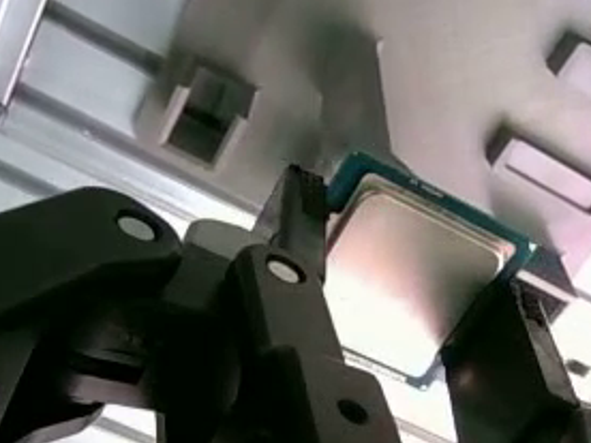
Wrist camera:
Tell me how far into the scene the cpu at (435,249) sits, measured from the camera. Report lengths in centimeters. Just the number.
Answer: 14.9
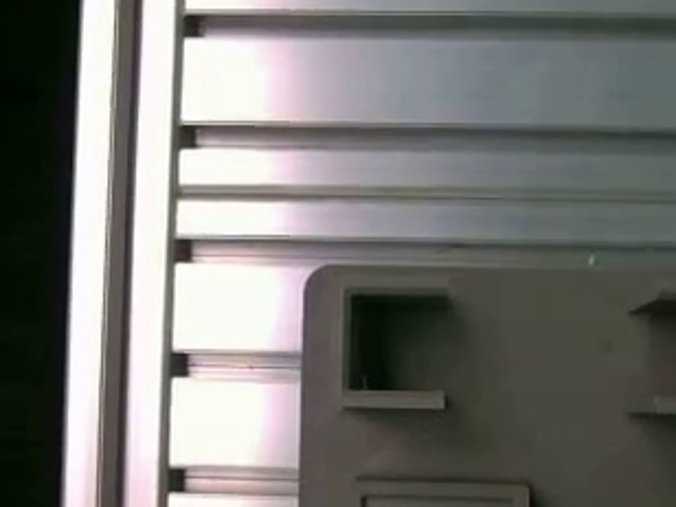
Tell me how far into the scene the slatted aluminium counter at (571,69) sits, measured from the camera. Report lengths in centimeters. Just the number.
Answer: 30.6
